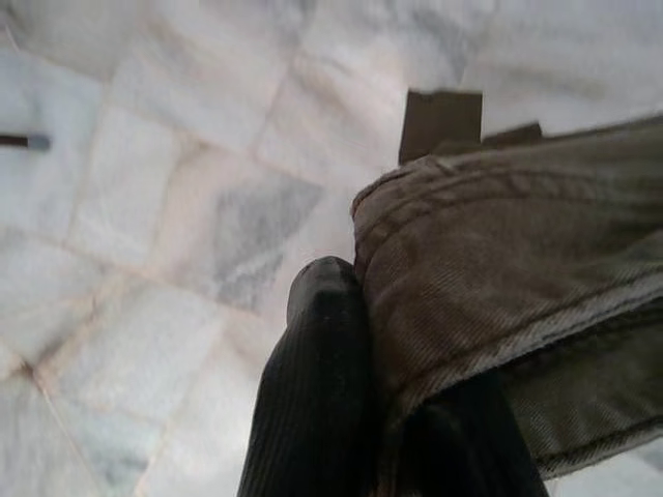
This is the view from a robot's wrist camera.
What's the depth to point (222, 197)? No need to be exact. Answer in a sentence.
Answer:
The camera is separated from point (222, 197) by 70 cm.
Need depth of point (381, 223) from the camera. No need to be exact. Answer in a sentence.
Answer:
In this image, the depth of point (381, 223) is roughly 9 cm.
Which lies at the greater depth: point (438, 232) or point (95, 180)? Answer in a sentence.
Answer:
In this photo, of point (438, 232) and point (95, 180), the more distant one is point (95, 180).
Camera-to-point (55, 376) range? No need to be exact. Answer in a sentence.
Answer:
The camera is separated from point (55, 376) by 70 cm.
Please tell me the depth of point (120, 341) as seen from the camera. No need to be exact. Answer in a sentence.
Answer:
The estimated depth of point (120, 341) from the camera is 70 cm.
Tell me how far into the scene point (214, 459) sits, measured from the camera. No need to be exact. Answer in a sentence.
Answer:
Along the camera's viewing axis, point (214, 459) is 69 cm out.
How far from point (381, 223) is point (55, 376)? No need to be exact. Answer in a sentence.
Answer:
distance from point (55, 376) to point (381, 223) is roughly 81 cm
